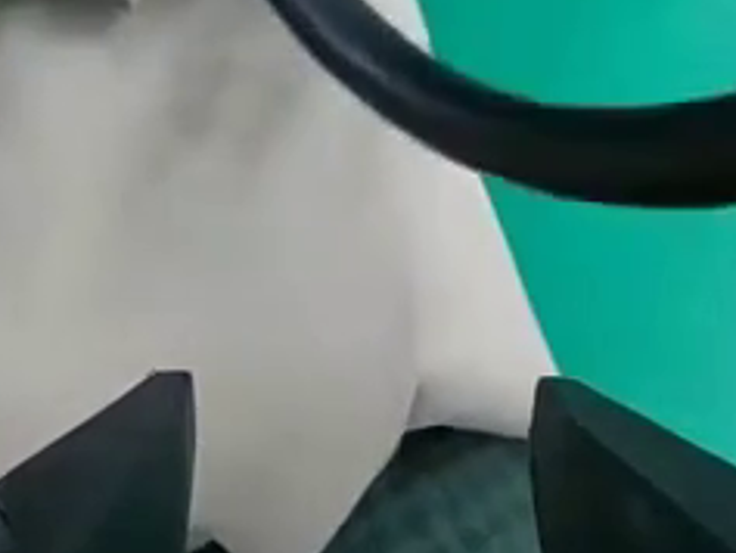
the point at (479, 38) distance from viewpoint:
32.0 cm
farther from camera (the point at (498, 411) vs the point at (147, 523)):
the point at (498, 411)
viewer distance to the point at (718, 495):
8.0 cm
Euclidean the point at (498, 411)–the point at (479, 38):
17.2 cm
